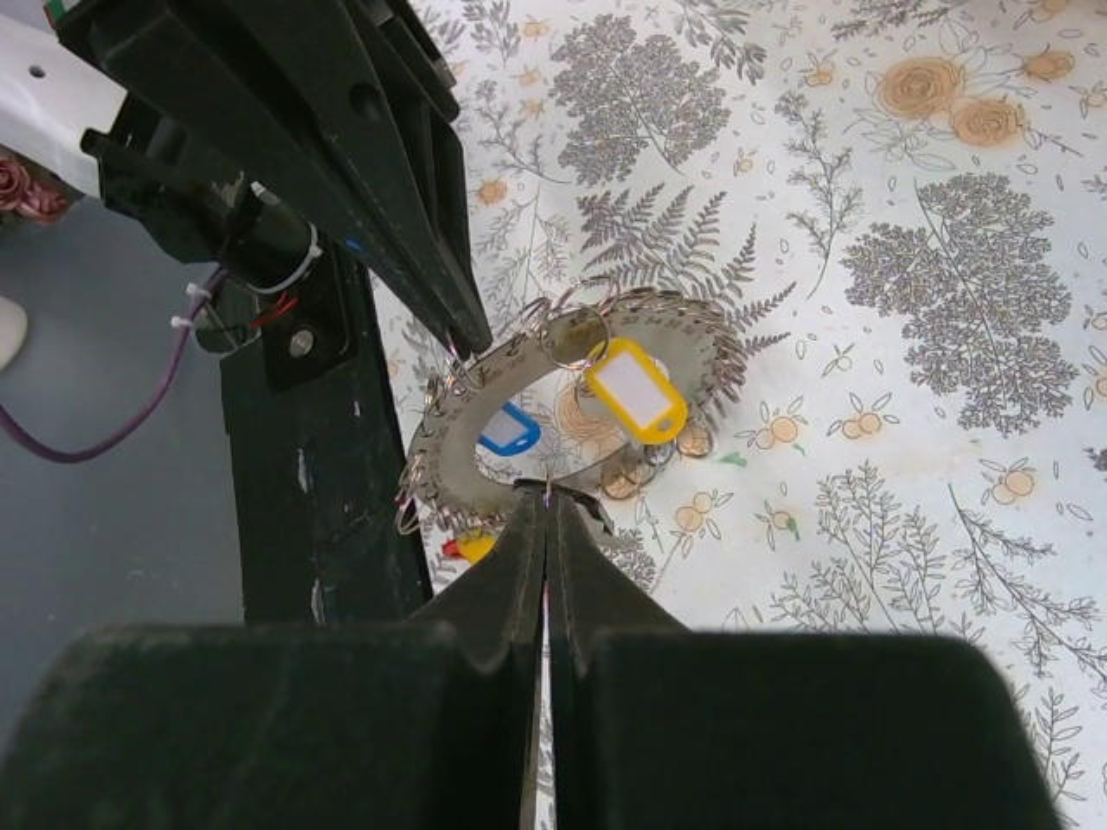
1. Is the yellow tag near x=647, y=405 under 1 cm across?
No
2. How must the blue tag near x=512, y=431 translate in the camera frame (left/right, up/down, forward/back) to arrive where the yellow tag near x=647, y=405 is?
Right 4.9 cm / up 0.9 cm / back 2.0 cm
